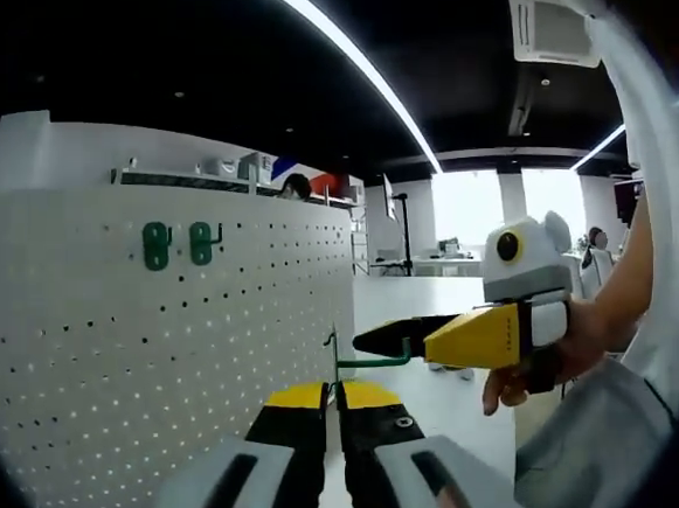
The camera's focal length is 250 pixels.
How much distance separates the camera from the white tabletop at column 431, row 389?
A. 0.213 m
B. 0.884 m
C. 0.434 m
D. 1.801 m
C.
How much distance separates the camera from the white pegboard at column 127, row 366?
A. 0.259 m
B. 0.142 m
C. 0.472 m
B.
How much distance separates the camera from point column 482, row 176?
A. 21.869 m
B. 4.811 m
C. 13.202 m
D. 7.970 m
B.
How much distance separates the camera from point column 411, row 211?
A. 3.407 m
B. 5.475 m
B.
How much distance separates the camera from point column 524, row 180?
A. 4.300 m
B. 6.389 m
A.
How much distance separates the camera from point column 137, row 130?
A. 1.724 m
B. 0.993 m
A.
